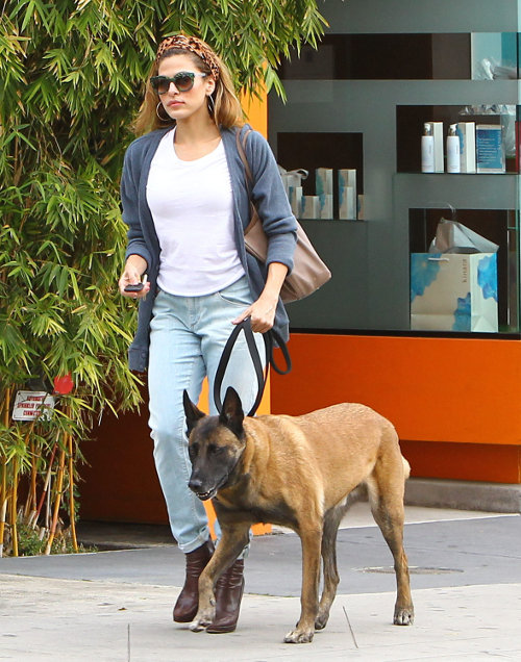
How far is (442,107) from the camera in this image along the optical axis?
17440mm

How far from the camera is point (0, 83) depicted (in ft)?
41.5

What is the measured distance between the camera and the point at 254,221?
965cm

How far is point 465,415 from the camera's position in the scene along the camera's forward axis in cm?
1698

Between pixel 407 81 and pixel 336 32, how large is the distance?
0.67 m

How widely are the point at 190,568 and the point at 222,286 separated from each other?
1072mm

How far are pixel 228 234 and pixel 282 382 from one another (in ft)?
28.7

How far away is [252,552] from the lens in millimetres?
13761

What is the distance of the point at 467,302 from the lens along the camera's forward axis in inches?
681

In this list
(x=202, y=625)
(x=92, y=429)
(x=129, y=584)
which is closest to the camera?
(x=202, y=625)

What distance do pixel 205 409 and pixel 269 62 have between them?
1.98 metres

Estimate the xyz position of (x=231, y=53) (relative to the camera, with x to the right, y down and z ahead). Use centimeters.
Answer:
(-15, -145, 1344)

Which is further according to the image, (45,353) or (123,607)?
(45,353)

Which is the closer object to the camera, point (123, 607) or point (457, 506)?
point (123, 607)

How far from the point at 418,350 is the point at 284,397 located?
1.26 m

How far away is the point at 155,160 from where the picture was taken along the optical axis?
9668 millimetres

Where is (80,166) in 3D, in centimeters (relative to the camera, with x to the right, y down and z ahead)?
(-94, -86, 1345)

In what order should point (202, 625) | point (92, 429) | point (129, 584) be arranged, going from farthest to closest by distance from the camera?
point (92, 429) > point (129, 584) > point (202, 625)

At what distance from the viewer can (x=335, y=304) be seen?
18.3m

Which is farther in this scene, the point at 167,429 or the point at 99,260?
the point at 99,260

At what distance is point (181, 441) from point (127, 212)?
104 cm

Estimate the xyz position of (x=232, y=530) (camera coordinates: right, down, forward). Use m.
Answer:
(-0.10, 0.71, 9.20)

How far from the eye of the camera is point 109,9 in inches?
493
